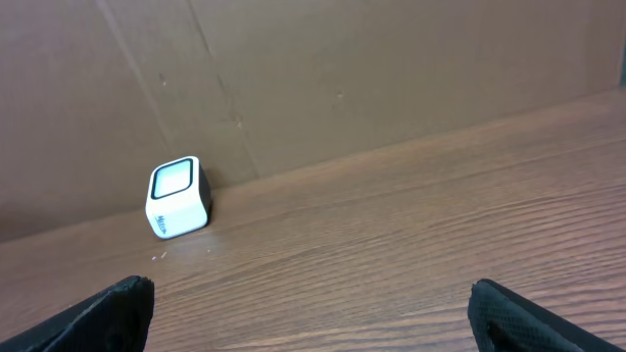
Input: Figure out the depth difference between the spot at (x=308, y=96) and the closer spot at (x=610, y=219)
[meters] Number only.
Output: 0.26
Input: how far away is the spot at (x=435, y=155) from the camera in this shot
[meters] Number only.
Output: 0.53
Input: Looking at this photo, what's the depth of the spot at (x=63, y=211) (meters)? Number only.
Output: 0.73
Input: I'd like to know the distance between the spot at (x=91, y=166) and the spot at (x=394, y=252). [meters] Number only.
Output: 0.63
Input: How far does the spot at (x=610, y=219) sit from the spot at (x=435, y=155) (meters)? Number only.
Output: 0.24
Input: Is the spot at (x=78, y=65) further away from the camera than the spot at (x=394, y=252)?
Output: yes
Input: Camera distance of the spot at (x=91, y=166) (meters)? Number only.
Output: 0.67
